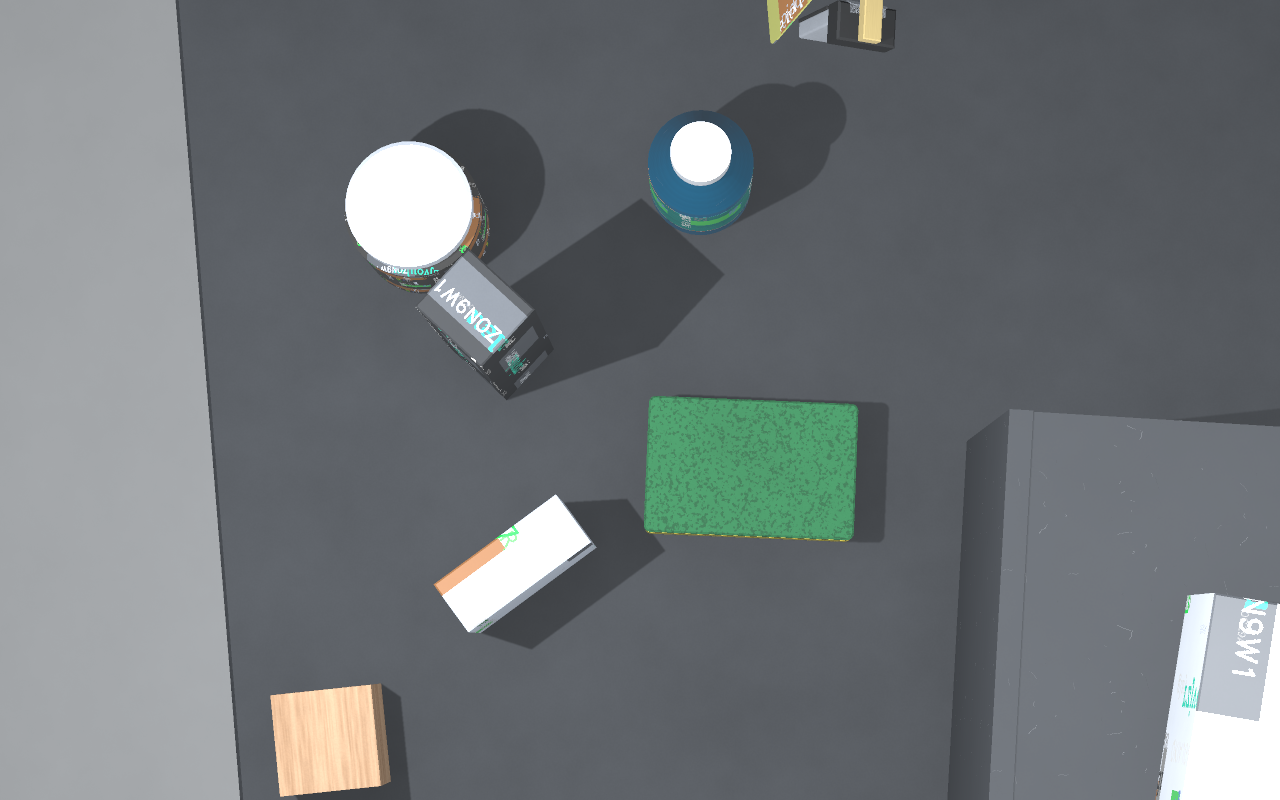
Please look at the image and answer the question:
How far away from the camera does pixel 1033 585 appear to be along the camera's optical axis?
1.382 metres

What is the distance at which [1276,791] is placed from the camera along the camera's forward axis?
1301mm

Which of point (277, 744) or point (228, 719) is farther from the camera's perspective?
point (228, 719)

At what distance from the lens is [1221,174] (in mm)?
1617

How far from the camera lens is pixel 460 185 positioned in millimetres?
1522

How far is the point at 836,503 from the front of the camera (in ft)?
5.172

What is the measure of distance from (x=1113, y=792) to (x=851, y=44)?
352 millimetres

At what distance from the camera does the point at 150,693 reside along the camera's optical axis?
7.247 ft

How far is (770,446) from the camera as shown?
5.182 feet

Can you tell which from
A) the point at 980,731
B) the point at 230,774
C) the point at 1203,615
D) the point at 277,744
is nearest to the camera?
the point at 1203,615

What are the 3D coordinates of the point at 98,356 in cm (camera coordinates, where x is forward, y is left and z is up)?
(222.9, 39.2, 3.1)

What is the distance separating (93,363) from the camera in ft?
7.311

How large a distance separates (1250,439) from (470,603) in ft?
1.282

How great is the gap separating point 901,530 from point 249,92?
414mm

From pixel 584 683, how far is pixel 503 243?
0.769ft

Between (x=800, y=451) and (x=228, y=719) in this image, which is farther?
(x=228, y=719)

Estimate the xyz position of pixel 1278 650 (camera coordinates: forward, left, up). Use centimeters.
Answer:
(130.5, -27.0, -10.6)
